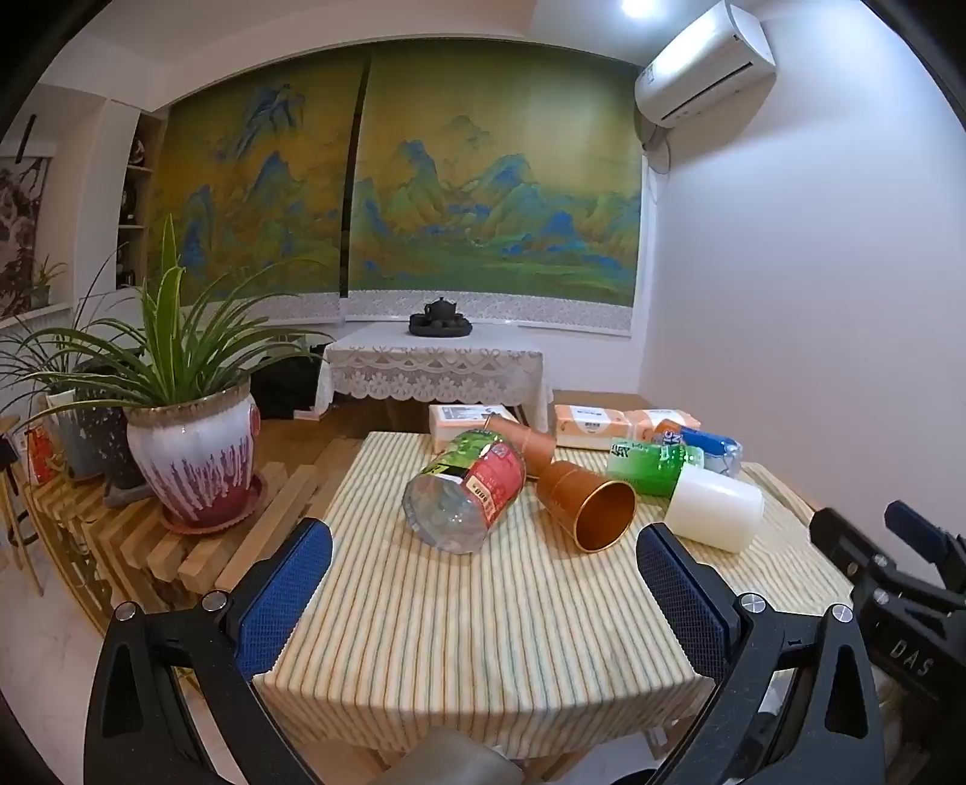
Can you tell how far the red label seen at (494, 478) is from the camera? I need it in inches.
approximately 12.2 inches

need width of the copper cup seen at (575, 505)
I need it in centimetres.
approximately 6.0 centimetres

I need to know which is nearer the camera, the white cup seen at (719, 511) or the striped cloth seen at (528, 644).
the striped cloth

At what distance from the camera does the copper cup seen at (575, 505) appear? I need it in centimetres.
approximately 30.6 centimetres

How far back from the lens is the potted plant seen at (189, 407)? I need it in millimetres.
approximately 255 millimetres

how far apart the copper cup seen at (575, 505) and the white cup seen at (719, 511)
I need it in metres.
approximately 0.145 metres

